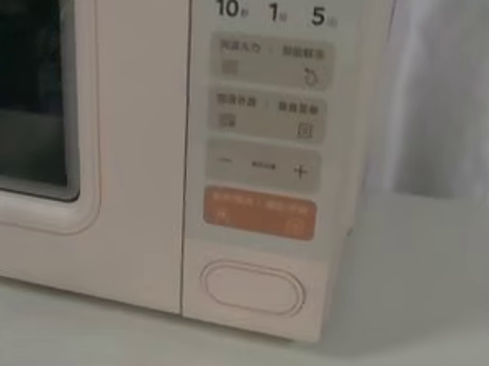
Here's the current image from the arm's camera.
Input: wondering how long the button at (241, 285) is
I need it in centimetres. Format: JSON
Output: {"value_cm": 5.7}
